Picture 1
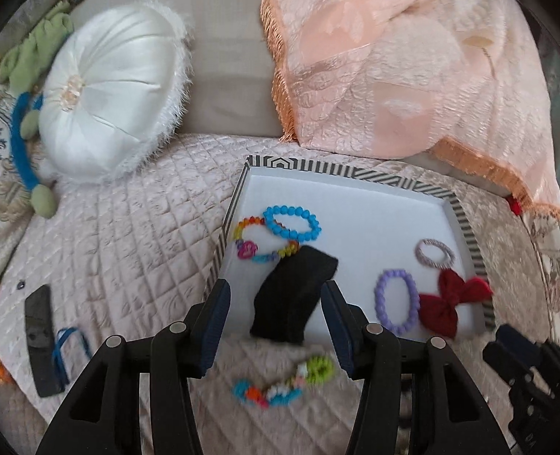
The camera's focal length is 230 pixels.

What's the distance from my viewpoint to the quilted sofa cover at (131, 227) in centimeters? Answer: 26.1 cm
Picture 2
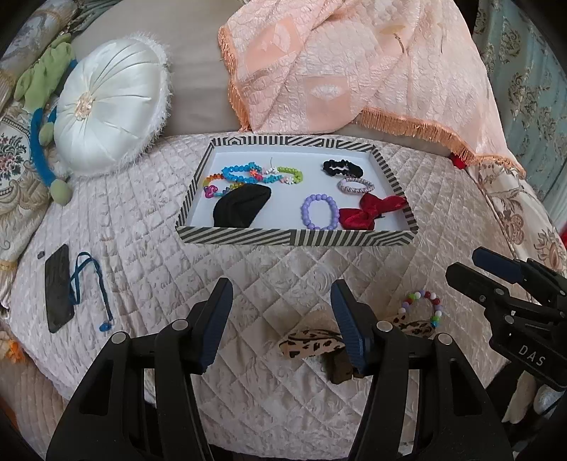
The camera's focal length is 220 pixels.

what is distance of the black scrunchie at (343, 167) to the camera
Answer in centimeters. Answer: 39.2 cm
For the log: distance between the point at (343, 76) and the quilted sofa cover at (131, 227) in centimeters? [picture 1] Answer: 38.1 cm
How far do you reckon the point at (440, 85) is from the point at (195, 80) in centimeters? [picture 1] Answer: 44.3 cm
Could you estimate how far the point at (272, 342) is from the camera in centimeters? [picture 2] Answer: 20.6 cm
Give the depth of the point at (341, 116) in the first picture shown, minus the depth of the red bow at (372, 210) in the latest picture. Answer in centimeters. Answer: 4.9 cm
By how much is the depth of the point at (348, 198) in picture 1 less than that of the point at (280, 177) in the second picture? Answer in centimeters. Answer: 5.7 cm
